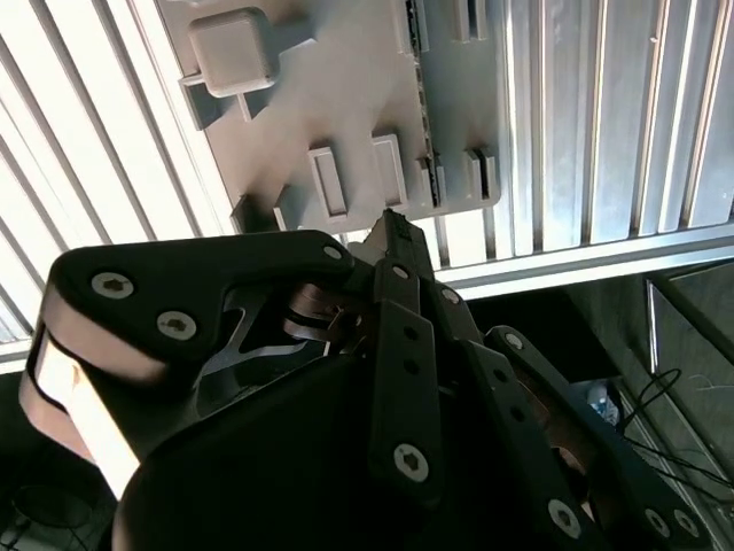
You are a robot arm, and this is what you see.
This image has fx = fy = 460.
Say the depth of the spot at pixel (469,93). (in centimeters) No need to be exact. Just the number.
31
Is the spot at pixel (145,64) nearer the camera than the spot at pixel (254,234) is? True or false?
false
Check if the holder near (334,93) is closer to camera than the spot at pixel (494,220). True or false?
true
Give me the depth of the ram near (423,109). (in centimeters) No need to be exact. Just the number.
31
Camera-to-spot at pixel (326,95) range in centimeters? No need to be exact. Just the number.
32
